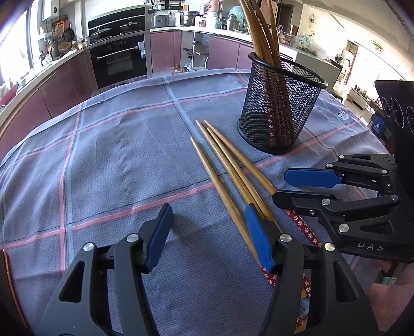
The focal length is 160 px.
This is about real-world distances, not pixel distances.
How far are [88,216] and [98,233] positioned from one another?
20mm

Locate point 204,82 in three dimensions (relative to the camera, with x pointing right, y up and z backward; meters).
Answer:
(-0.008, 0.160, -0.271)

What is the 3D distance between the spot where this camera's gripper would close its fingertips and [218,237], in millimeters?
26

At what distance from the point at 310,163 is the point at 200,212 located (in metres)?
0.145

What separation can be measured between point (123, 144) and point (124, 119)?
52mm

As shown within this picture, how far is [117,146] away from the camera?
16.1 centimetres

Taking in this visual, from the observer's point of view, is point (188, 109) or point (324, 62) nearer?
point (188, 109)

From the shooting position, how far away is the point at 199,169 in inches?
5.98

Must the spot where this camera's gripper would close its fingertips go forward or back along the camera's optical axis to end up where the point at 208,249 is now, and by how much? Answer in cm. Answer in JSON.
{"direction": "back", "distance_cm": 2.4}

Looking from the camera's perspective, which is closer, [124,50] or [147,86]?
[147,86]

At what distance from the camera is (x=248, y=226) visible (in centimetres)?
11.0

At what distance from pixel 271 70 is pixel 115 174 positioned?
175 mm

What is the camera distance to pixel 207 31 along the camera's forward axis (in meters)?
0.957

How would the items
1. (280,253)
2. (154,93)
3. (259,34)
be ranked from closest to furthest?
(280,253) < (259,34) < (154,93)

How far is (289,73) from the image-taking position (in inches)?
3.98

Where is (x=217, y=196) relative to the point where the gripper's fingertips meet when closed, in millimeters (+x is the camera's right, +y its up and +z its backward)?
(8, 10, -5)

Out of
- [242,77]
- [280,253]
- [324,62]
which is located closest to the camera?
[280,253]

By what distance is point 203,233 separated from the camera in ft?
0.375

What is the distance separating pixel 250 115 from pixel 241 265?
0.487 feet

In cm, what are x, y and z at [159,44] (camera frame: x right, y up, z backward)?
(-67.2, 168.0, -161.3)

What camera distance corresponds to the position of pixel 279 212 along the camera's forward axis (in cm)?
12.9

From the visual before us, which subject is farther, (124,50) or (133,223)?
(124,50)

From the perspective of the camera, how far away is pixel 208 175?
0.148 meters

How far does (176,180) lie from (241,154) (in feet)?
0.236

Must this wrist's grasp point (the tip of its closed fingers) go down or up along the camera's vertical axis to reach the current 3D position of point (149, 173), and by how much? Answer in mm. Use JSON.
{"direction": "up", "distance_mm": 29}

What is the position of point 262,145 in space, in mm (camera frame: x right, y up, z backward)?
(61, 24, -172)

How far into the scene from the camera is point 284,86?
0.381 feet
